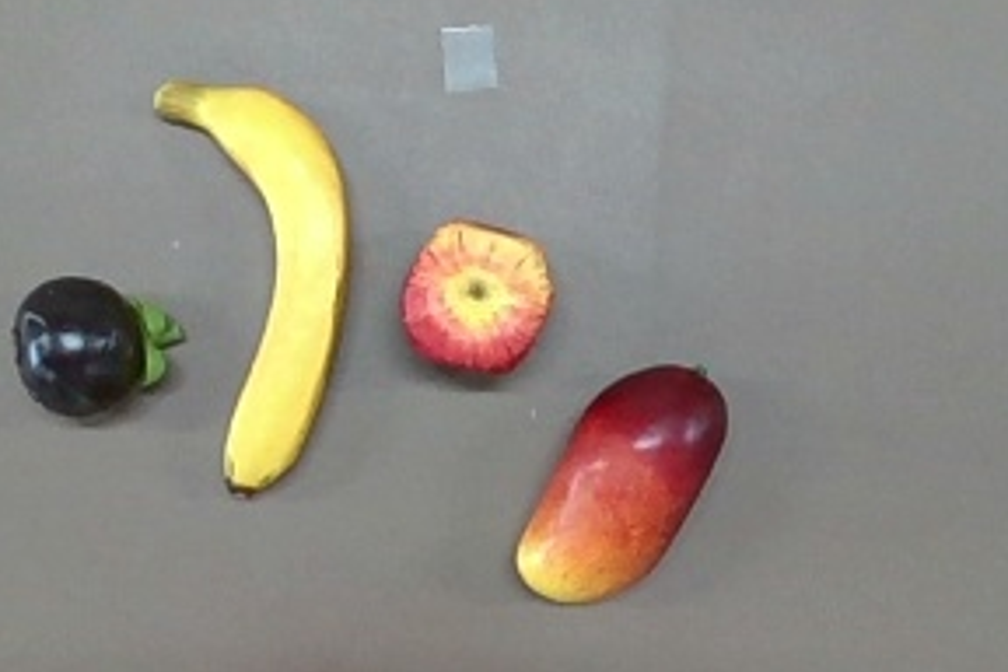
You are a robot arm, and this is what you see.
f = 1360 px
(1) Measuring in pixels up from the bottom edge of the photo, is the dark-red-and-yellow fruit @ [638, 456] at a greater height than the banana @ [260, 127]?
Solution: no
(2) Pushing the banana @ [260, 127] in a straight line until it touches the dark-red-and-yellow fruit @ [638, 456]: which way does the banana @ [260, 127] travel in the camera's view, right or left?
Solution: right
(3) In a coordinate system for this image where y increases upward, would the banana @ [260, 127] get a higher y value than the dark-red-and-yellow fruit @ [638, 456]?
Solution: yes
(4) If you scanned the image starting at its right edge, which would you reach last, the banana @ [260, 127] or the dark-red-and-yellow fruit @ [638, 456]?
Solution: the banana
